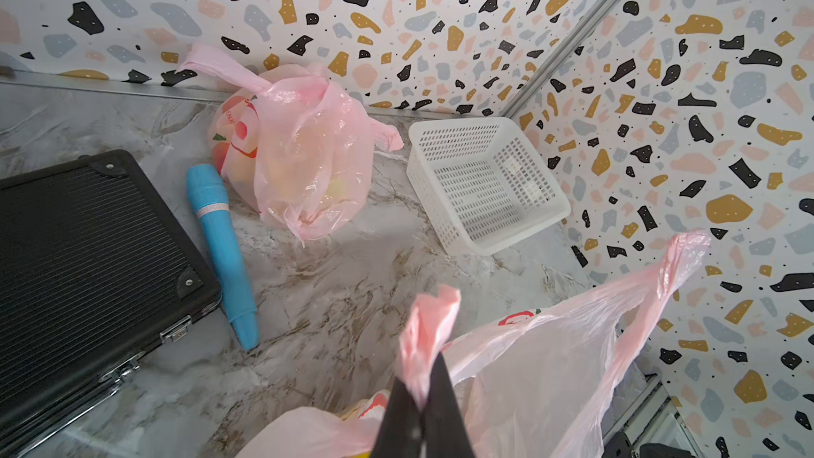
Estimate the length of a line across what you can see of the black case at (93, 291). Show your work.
Physical size ~ 22.4 cm
Opposite edges: (59, 165), (119, 388)
Size in the image = sqrt((119 - 59)**2 + (388 - 165)**2) = 231 px
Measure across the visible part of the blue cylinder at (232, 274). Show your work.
Physical size ~ 23.5 cm
Opposite edges: (197, 165), (256, 347)
Size in the image = sqrt((256 - 197)**2 + (347 - 165)**2) = 191 px
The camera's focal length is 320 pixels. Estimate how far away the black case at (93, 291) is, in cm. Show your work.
Depth = focal length * physical size / size in the image = 320 * 22.4 / 231 = 31.0 cm
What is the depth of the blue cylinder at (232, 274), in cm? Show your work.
Depth = focal length * physical size / size in the image = 320 * 23.5 / 191 = 39.4 cm
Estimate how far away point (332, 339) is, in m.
0.433
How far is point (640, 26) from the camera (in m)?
0.715
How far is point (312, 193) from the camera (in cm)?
39.0
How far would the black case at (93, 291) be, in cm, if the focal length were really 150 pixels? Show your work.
Depth = focal length * physical size / size in the image = 150 * 22.4 / 231 = 14.5 cm
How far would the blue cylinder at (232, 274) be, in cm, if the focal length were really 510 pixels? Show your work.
Depth = focal length * physical size / size in the image = 510 * 23.5 / 191 = 62.7 cm
